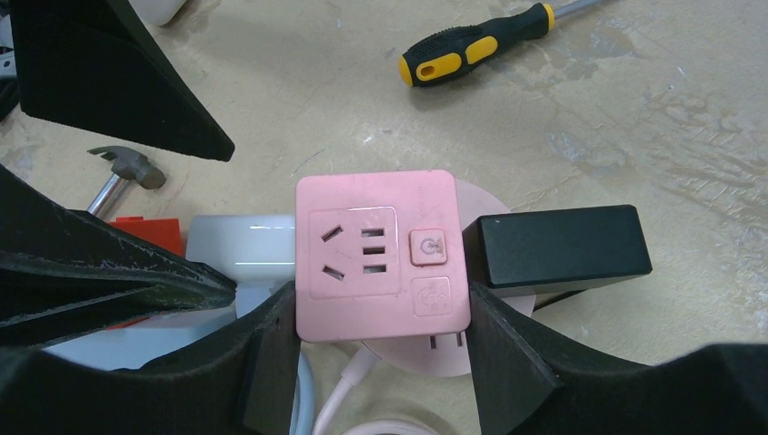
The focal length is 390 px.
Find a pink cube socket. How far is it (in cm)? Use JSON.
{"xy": [382, 289], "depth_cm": 13.3}
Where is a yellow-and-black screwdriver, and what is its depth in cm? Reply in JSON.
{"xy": [459, 47], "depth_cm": 24.0}
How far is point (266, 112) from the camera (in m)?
0.294
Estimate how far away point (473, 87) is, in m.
0.263
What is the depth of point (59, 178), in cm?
32.3
